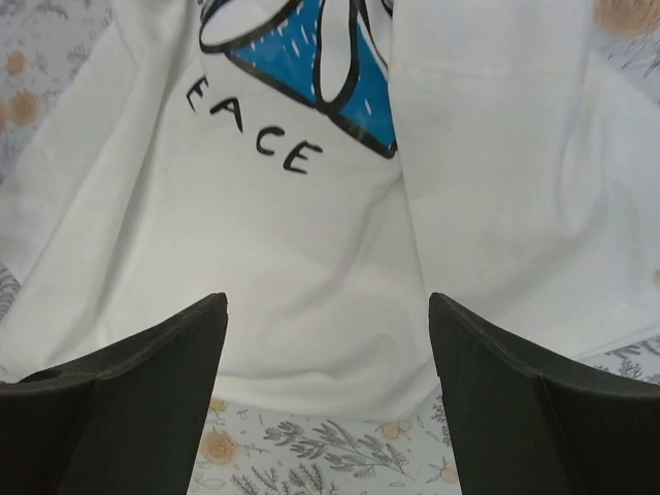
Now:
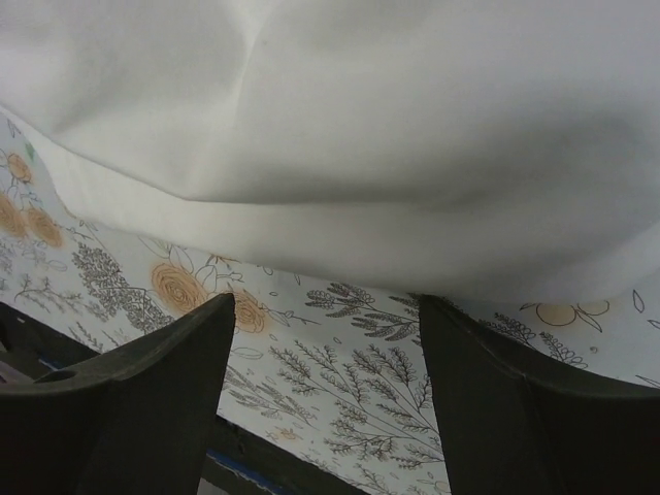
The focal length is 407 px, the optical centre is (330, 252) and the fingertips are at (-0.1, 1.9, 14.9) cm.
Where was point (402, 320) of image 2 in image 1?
[319, 443]
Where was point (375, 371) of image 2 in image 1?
[302, 484]
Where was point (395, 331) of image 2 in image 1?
[315, 452]
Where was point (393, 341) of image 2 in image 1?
[313, 459]
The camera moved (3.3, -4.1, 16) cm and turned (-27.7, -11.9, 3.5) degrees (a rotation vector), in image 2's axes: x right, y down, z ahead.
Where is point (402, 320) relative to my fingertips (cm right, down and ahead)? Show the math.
Same point in image 1: (319, 443)
Lens distortion: small
Without the rotation = (319, 443) rotated by (27.7, 11.9, -3.5) degrees = (408, 232)
Parallax in y = 232 - 320 = -88 px
Pixels from centre = 232 - 252 = -20 px
Depth = (focal length · move down - pixels from centre · move ahead) / parallax = (407 · (-4.1) - (-20) · 16) / (-88) = (-1668.7 - (-320)) / (-88) = -1348.7 / (-88) = 15.3 cm
Right of the camera = (x - centre x) · depth / focal length = (402 - 330) · 15.3 / 407 = 2.7 cm
Down from the camera = (y - centre y) · depth / focal length = (320 - 252) · 15.3 / 407 = 2.6 cm
From the fingertips = (right, down, depth) - fingertips = (2.7, 2.6, 15.3) - (-0.1, 1.9, 14.9) = (2.8, 0.7, 0.4) cm
If I closed now, would that point be between the fingertips? maybe
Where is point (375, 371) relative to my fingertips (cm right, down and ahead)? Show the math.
Same point in image 1: (302, 484)
Lens distortion: small
Without the rotation = (302, 484) rotated by (27.7, 11.9, -3.5) degrees = (393, 265)
Parallax in y = 265 - 371 = -106 px
Pixels from centre = 265 - 252 = 13 px
Depth = (focal length · move down - pixels from centre · move ahead) / parallax = (407 · (-4.1) - 13 · 16) / (-106) = (-1668.7 - 208) / (-106) = -1876.7 / (-106) = 17.7 cm
Right of the camera = (x - centre x) · depth / focal length = (375 - 330) · 17.7 / 407 = 2.0 cm
Down from the camera = (y - centre y) · depth / focal length = (371 - 252) · 17.7 / 407 = 5.2 cm
From the fingertips = (right, down, depth) - fingertips = (2.0, 5.2, 17.7) - (-0.1, 1.9, 14.9) = (2.1, 3.3, 2.8) cm
If I closed now, would that point be between the fingertips? no
